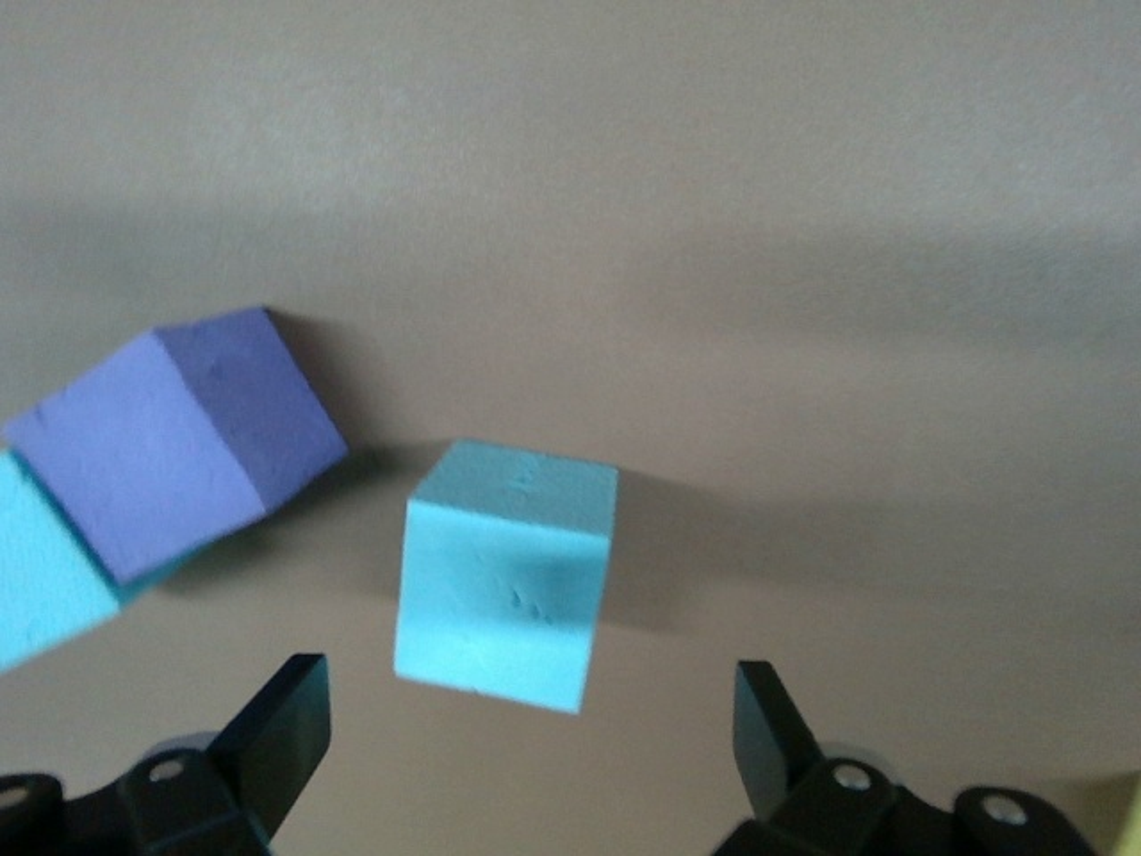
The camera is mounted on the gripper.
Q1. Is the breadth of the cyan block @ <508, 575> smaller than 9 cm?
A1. yes

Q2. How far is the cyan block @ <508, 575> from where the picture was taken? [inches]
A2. 8 in

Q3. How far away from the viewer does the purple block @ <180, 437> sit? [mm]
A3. 195 mm

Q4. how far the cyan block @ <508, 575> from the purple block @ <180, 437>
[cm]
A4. 10 cm

